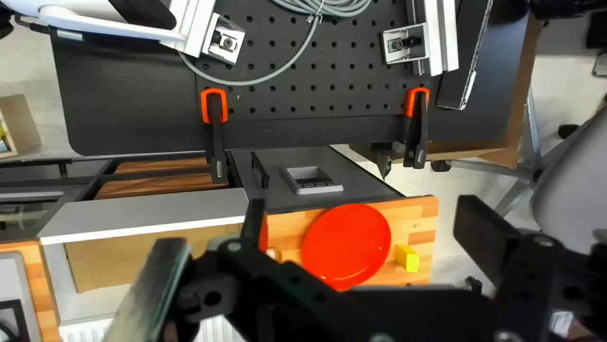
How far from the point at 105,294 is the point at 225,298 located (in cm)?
68.6

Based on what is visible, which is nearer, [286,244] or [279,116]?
[279,116]

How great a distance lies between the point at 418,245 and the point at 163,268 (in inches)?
27.04

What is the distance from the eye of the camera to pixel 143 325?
8.0 cm

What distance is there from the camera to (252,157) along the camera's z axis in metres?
0.859

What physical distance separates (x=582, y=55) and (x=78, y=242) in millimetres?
2055

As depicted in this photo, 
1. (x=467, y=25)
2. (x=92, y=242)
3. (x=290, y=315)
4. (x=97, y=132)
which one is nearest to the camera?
(x=290, y=315)

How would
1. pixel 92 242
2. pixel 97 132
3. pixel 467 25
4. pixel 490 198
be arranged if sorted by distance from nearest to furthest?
1. pixel 97 132
2. pixel 467 25
3. pixel 92 242
4. pixel 490 198

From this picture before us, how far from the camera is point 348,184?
757 millimetres

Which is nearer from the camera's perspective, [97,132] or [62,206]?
[97,132]

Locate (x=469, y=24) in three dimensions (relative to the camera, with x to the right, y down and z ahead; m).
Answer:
(0.265, -0.236, 0.559)

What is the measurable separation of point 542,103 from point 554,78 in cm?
11.9

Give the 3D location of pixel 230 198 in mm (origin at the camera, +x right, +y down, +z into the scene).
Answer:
(-145, 52, 691)

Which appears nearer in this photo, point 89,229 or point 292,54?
point 292,54

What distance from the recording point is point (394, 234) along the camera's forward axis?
2.269ft

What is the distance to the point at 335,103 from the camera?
55.5cm

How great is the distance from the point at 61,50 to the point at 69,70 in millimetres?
24

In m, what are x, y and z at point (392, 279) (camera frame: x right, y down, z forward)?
(0.186, 0.223, 0.726)

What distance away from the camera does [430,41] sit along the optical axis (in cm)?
53.4

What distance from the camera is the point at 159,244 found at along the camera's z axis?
0.111 m

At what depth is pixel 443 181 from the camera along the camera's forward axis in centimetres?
161.7

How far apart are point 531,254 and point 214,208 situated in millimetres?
594

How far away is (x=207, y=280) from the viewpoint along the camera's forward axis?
109mm
